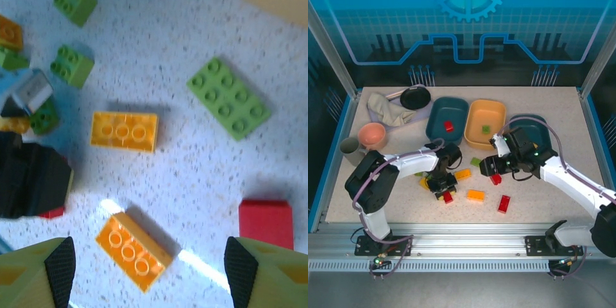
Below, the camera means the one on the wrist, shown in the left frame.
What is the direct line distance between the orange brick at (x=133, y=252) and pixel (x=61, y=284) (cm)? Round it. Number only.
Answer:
14
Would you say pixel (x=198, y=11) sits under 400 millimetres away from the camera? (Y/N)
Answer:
Y
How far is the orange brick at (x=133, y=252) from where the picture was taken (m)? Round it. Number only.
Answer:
0.21
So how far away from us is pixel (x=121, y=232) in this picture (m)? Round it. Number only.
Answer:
0.21
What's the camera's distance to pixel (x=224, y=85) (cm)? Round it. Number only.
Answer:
19
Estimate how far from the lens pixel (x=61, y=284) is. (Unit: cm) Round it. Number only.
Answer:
8
